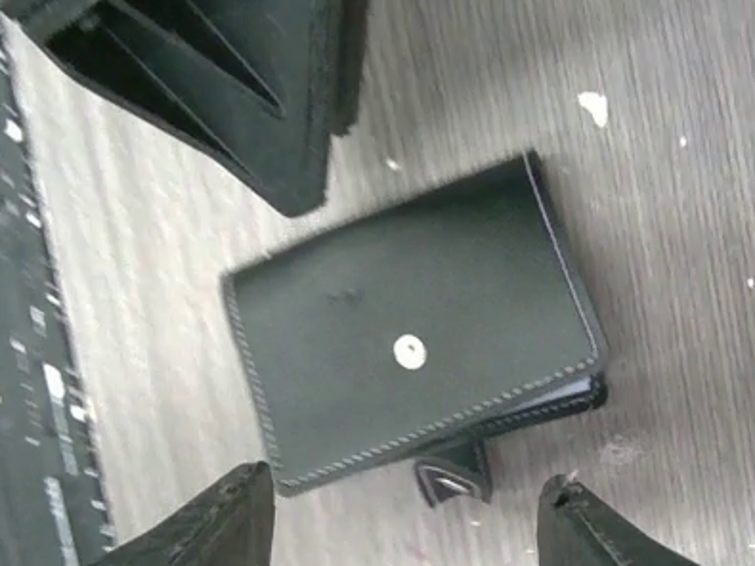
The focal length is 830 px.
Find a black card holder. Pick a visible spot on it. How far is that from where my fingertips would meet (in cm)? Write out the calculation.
Where the fingertips would meet: pixel (401, 491), depth ~ 14.9 cm
Black card holder: pixel (413, 324), depth ~ 23.2 cm
Forward = object depth - fingertip depth = 23.2 - 14.9 = 8.3 cm
Right of the fingertips ~ 0.2 cm
Down from the fingertips ~ -3.7 cm
Total distance = sqrt(forward**2 + right**2 + down**2) = sqrt(8.3**2 + 0.2**2 + (-3.7)**2) = 9.1 cm
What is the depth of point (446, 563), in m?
0.273
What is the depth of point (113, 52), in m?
0.176
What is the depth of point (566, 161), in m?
0.246
